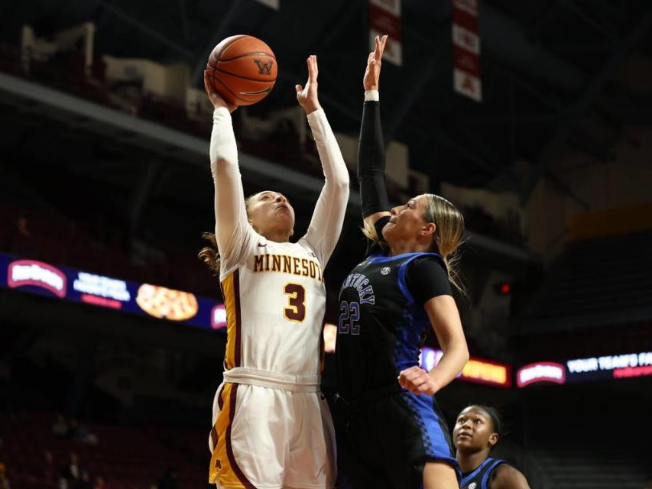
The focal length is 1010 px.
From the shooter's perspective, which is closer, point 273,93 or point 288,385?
point 288,385

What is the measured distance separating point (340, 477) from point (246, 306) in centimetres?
74

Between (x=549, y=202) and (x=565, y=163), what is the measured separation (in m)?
1.39

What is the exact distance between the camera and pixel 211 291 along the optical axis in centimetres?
1805

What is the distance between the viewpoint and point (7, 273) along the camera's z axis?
48.7 ft

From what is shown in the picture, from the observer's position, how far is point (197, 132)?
62.7 ft

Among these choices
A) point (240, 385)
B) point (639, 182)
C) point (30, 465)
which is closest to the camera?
point (240, 385)

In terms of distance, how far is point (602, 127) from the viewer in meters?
28.4

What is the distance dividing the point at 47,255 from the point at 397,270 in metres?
12.9

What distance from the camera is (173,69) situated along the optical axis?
67.7ft

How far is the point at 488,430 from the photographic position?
17.1 ft

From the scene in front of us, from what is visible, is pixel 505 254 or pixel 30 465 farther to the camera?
pixel 505 254

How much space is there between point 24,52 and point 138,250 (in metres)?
4.53

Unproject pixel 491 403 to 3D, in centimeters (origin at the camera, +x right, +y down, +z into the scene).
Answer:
(399, 384, 2426)

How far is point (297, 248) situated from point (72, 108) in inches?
548

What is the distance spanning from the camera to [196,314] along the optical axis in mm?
17204

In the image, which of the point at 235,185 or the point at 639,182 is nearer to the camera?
the point at 235,185

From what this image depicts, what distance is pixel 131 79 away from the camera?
19.7m

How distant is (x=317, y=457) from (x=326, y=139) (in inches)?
52.8

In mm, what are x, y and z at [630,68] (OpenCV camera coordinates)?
(8493, -4906, 28059)

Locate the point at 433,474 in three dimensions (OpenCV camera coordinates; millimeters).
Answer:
(371, 794, 3473)

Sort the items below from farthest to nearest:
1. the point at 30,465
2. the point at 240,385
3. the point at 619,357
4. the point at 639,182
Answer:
the point at 639,182, the point at 619,357, the point at 30,465, the point at 240,385

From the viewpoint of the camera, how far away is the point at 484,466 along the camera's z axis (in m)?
5.00
